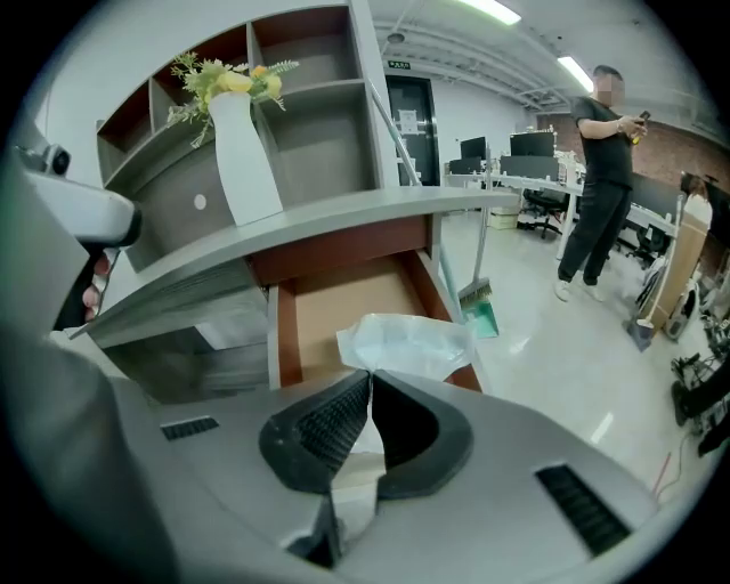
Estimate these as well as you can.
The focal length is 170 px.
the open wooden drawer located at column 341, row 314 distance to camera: 22.5 centimeters
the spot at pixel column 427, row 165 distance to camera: 284.6 centimeters
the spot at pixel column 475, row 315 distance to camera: 94.3 centimeters
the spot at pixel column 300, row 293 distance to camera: 24.5 centimeters
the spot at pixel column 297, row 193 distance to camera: 45.7 centimeters
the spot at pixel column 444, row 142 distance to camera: 255.9 centimeters
